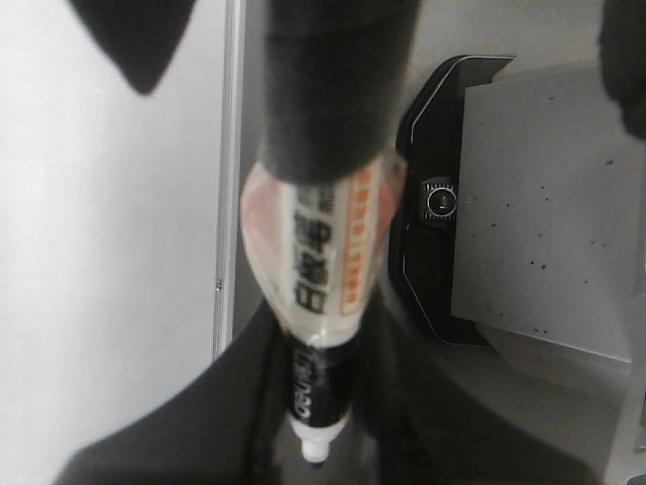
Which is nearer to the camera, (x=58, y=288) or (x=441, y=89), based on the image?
(x=58, y=288)

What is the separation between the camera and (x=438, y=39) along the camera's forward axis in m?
1.051

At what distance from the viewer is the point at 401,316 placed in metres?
1.054

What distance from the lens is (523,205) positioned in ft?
2.141

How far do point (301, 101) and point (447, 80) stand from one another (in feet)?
2.900

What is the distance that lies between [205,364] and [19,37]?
8.85 inches

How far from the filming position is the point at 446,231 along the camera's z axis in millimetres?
883

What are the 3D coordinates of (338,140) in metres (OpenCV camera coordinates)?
(0.002, -0.012, 0.078)

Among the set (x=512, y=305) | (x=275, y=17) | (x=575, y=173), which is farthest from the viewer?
(x=512, y=305)

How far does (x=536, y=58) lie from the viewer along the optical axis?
1045mm

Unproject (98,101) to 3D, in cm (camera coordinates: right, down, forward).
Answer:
(-12.1, -6.4, 26.9)

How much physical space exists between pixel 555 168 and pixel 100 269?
20.49 inches

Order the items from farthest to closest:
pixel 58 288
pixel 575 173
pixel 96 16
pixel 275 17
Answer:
pixel 575 173
pixel 58 288
pixel 96 16
pixel 275 17

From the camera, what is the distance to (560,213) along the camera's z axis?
1.913 ft

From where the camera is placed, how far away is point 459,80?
2.940ft

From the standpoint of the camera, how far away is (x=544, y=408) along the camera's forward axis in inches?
40.49

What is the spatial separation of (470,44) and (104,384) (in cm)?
99.5

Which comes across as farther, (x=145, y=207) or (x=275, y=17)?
(x=145, y=207)

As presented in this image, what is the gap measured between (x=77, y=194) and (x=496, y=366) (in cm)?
95.9

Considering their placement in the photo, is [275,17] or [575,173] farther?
[575,173]

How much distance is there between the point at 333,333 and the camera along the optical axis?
0.094 meters

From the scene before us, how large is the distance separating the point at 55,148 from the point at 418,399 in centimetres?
23.9

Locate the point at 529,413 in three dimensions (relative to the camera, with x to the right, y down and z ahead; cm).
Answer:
(42.6, 40.1, 103.4)
